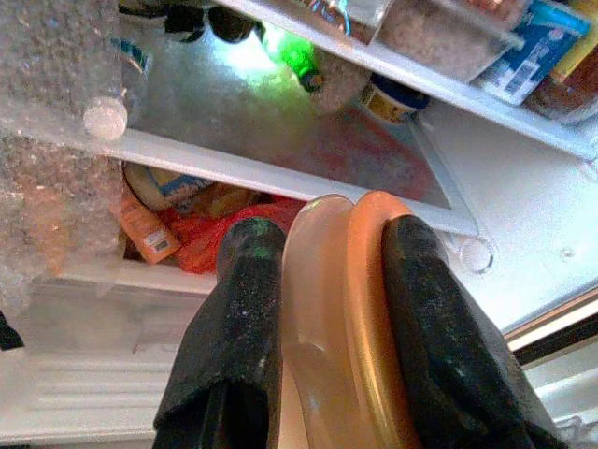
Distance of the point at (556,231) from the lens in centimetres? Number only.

42.7

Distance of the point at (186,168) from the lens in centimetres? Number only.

33.2

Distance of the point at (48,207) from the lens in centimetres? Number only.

27.1

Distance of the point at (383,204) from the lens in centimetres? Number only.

9.8

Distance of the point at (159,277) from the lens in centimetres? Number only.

51.1

